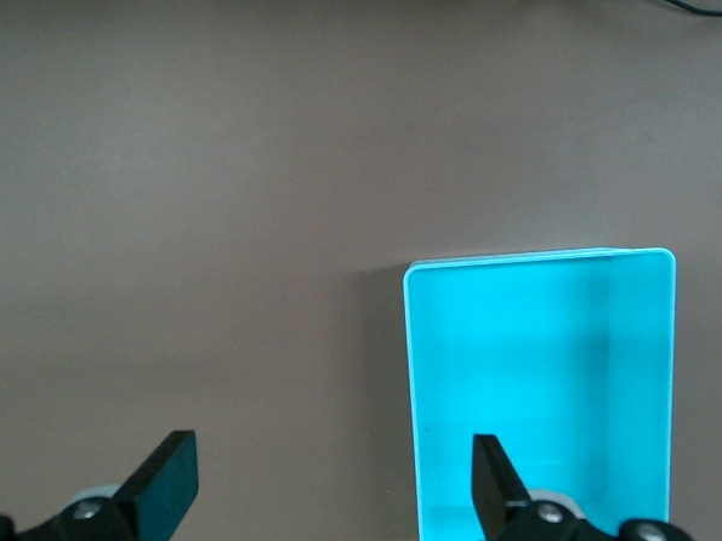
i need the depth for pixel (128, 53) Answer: 49.5 cm
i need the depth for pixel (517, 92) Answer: 48.3 cm
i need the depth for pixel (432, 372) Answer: 53.2 cm
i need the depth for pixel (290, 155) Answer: 50.3 cm
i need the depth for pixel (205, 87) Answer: 49.7 cm
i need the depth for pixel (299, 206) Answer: 51.0 cm
